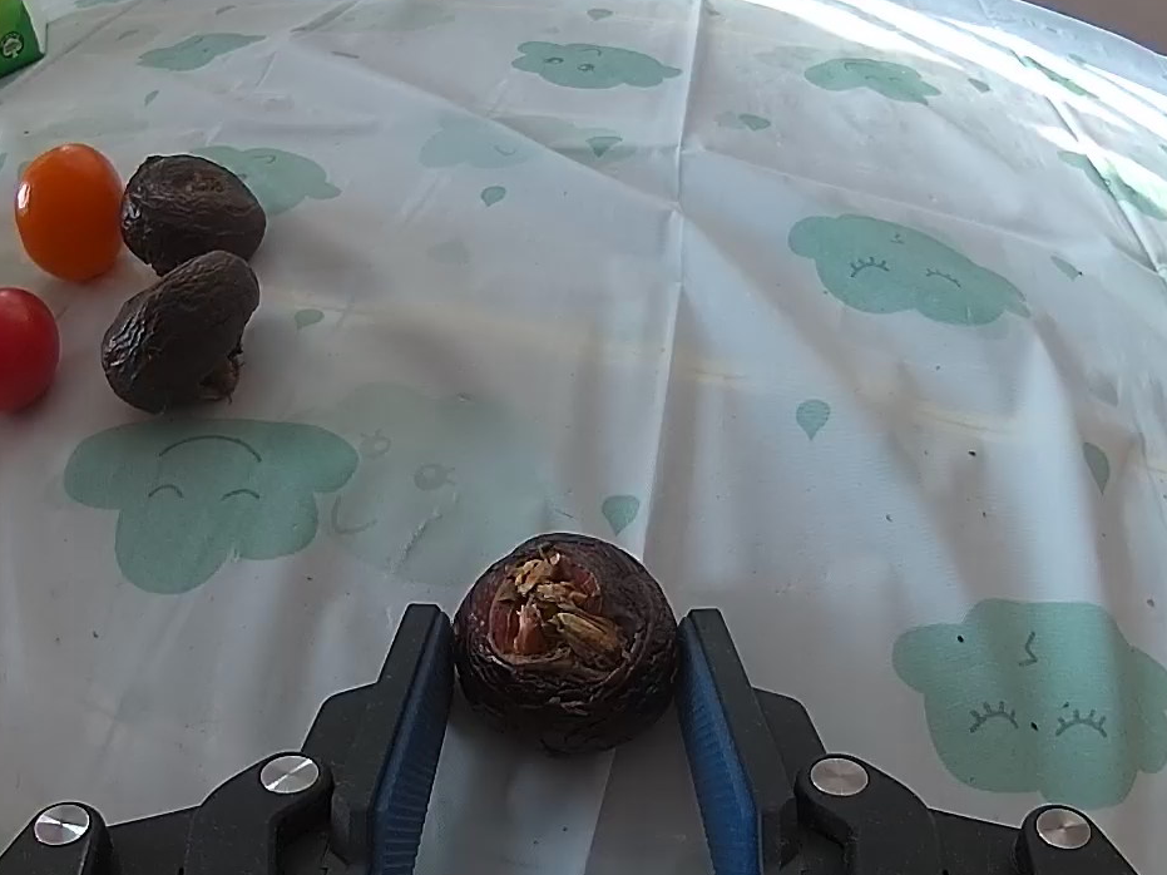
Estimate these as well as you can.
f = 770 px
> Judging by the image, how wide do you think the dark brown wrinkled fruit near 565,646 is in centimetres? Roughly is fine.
3 centimetres
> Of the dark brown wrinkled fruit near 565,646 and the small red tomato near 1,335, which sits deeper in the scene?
The small red tomato
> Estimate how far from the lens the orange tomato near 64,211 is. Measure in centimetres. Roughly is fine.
17 centimetres
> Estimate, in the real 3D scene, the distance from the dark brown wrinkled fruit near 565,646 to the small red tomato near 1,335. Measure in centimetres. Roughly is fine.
15 centimetres
